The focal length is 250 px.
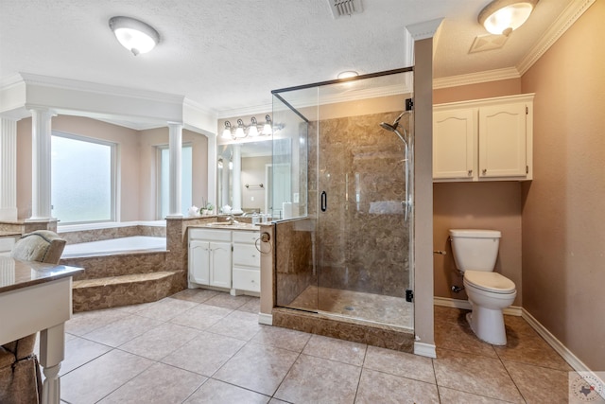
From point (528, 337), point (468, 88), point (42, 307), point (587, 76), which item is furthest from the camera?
point (468, 88)

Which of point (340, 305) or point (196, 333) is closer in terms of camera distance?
point (196, 333)

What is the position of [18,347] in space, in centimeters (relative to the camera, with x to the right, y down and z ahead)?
(-126, 64, 109)

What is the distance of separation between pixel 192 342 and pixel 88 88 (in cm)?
295

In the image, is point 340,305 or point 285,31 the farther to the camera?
point 340,305

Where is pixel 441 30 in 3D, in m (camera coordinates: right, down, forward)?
(1.09, -1.33, 1.91)

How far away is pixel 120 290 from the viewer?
2.65 m

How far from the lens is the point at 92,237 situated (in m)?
3.46

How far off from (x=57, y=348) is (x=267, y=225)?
4.93 feet

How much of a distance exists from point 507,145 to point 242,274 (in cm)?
303

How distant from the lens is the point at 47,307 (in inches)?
42.3

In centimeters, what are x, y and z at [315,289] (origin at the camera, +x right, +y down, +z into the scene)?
(15, 104, 289)

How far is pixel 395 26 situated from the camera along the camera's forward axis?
187 centimetres

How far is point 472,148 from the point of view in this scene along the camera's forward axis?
2.33 meters

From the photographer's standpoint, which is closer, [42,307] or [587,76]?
[42,307]

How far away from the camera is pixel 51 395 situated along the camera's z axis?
119 cm

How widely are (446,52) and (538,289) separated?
2.23 metres

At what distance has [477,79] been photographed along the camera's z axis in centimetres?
250

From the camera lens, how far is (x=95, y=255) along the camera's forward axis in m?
2.79

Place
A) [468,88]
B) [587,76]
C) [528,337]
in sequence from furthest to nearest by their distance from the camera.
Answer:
[468,88] > [528,337] > [587,76]

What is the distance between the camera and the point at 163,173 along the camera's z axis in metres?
4.13

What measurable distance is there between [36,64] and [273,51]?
232cm

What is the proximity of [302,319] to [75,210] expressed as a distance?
144 inches
